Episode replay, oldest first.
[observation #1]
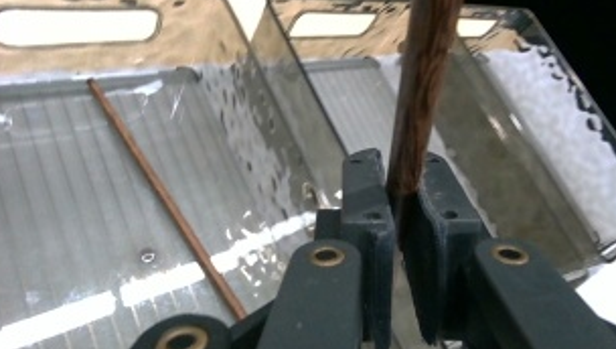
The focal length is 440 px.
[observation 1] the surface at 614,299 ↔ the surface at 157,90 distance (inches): 18
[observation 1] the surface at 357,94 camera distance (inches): 16
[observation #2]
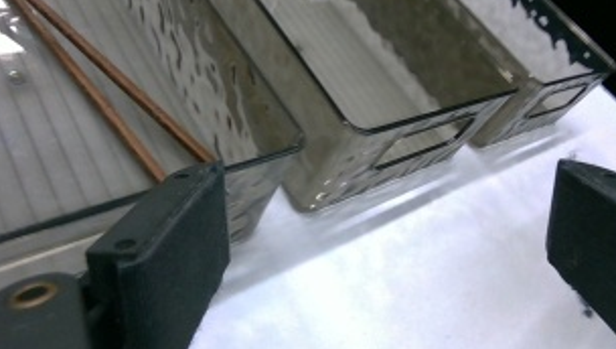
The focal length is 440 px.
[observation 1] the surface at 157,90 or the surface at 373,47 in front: surface at 157,90
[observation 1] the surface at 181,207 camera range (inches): 11
